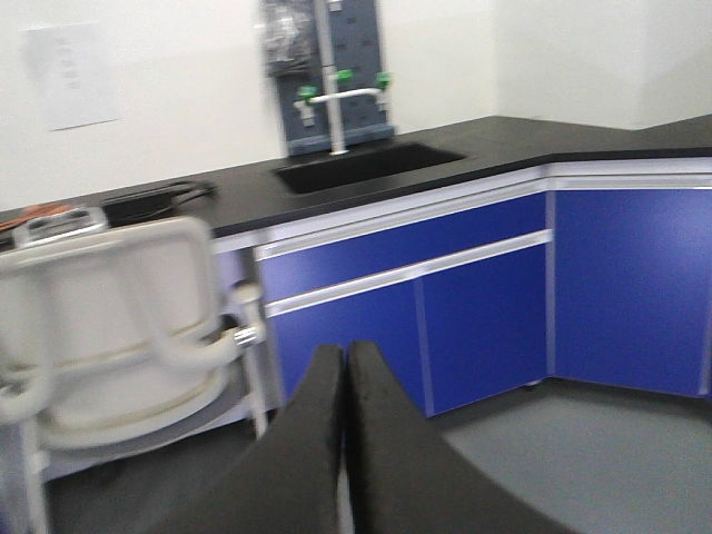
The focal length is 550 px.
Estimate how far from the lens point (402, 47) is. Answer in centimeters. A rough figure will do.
I'd say 197 cm.
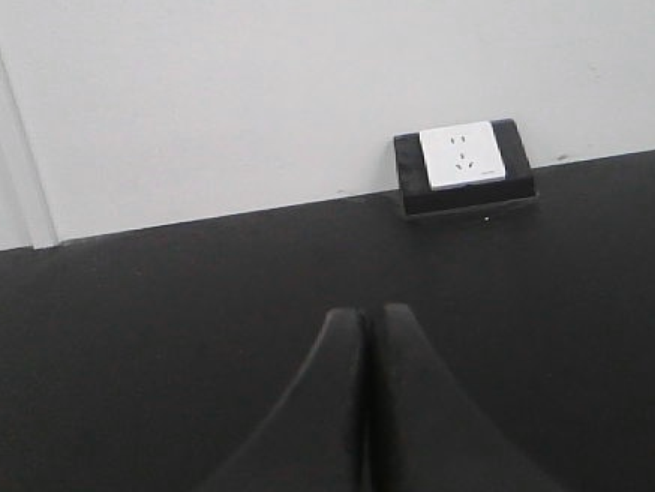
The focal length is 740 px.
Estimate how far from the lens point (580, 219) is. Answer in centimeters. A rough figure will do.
I'd say 73 cm.
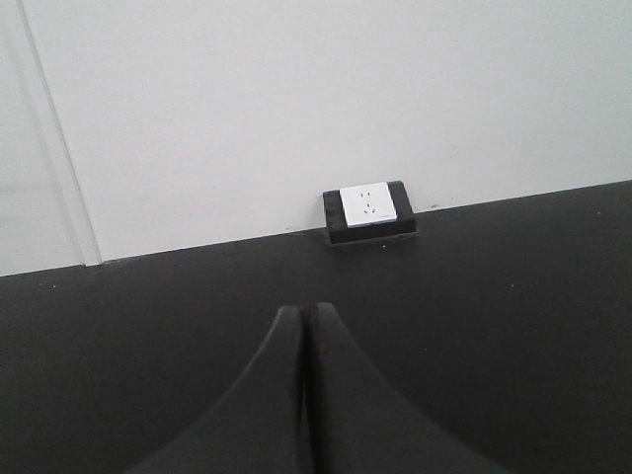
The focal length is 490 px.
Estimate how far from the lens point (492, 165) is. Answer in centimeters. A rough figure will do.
I'd say 88 cm.
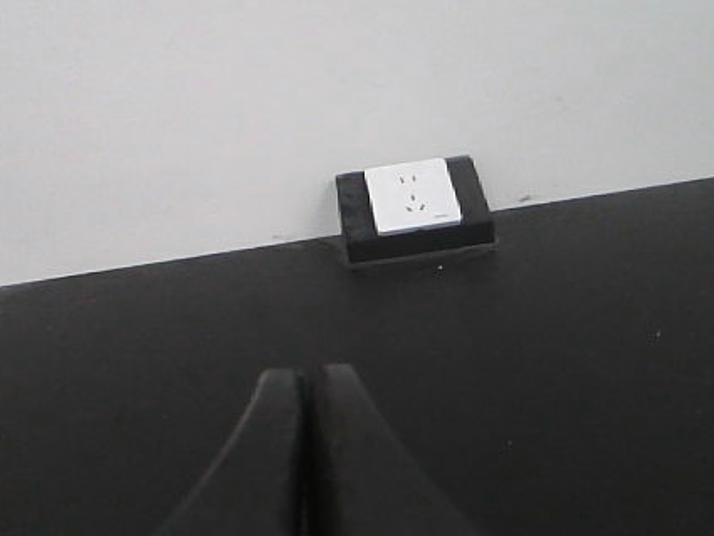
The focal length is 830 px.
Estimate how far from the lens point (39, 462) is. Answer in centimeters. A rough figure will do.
I'd say 56 cm.
